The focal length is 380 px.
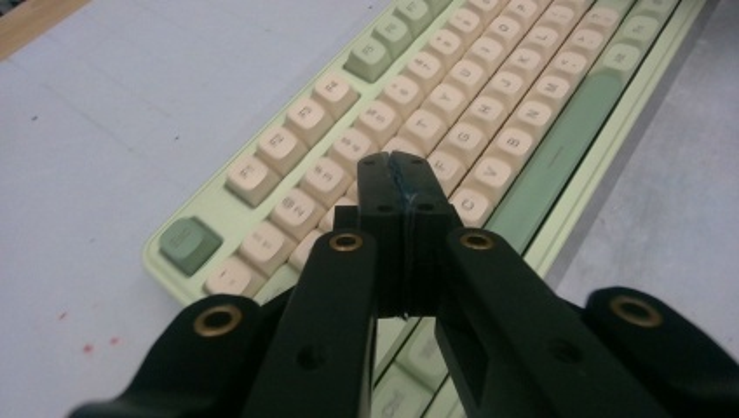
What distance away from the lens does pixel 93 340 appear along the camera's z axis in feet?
0.569

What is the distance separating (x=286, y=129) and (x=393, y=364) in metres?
0.110

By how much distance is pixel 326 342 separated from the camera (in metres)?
0.055

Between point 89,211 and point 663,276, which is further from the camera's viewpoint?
point 89,211

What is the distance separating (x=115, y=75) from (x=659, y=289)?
335mm

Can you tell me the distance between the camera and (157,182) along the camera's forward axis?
211 millimetres

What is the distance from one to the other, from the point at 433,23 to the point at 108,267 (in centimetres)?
21.1

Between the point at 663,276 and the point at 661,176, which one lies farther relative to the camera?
the point at 661,176

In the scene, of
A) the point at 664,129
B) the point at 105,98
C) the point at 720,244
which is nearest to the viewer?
the point at 720,244

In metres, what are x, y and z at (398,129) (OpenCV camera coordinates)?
(0.013, -0.037, 0.176)

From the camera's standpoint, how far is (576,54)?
0.184m

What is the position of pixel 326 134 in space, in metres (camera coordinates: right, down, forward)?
(-0.020, -0.035, 0.177)

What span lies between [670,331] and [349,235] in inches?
2.26

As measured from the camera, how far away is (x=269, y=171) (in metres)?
0.163

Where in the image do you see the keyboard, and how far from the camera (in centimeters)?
(523, 96), 18.3 centimeters

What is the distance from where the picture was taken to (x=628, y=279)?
0.534 ft

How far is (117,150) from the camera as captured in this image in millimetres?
224

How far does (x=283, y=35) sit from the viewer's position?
257 millimetres
